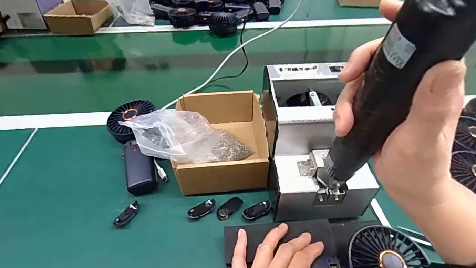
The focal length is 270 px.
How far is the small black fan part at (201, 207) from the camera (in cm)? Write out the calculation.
Endpoints: (188, 216), (215, 203)
Real span ~ 4.4 cm
Span in pixels = sqrt((215 - 188)**2 + (216 - 203)**2) = 30 px
Depth = focal length * real span / span in pixels = 270 * 4.4 / 30 = 39.6 cm
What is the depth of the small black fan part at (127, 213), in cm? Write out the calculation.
Endpoints: (138, 203), (116, 226)
Real span ~ 4.7 cm
Span in pixels = sqrt((138 - 116)**2 + (226 - 203)**2) = 32 px
Depth = focal length * real span / span in pixels = 270 * 4.7 / 32 = 39.7 cm
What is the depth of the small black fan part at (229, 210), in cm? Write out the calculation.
Endpoints: (217, 218), (241, 199)
Real span ~ 4.4 cm
Span in pixels = sqrt((241 - 217)**2 + (218 - 199)**2) = 31 px
Depth = focal length * real span / span in pixels = 270 * 4.4 / 31 = 38.3 cm
